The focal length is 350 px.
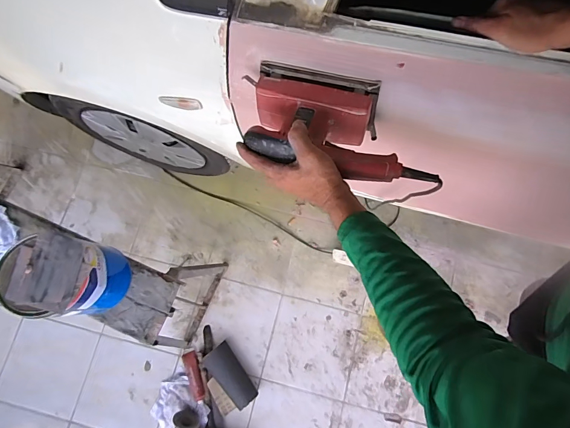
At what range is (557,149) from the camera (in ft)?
1.682

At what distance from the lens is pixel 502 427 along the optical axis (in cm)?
20.4

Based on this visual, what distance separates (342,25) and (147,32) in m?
0.333

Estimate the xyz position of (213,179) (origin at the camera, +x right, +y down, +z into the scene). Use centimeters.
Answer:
(-28.9, -14.1, 144.0)

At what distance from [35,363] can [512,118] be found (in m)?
1.709

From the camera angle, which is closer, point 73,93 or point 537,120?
point 537,120

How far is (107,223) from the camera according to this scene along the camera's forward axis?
1451 mm

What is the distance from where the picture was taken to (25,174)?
4.993 feet

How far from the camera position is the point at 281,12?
495 mm

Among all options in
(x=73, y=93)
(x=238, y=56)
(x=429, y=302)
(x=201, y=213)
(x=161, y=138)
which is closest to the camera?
(x=429, y=302)

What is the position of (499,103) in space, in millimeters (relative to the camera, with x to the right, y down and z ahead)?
(301, -155, 485)

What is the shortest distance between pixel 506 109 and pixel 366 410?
3.898ft

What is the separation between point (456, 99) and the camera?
50.1 centimetres

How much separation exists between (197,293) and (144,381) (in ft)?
1.191

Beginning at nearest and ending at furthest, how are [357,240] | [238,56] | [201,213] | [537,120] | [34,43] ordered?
1. [357,240]
2. [537,120]
3. [238,56]
4. [34,43]
5. [201,213]

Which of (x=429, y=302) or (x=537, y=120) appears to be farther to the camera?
(x=537, y=120)

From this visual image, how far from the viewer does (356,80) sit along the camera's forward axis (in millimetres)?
523

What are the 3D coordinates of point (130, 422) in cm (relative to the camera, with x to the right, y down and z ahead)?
(-56.0, 76.0, 129.9)

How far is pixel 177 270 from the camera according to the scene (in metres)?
0.962

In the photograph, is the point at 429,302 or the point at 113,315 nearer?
the point at 429,302

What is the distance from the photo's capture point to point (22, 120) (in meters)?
1.651

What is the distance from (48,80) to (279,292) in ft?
3.192

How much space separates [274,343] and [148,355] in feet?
1.580
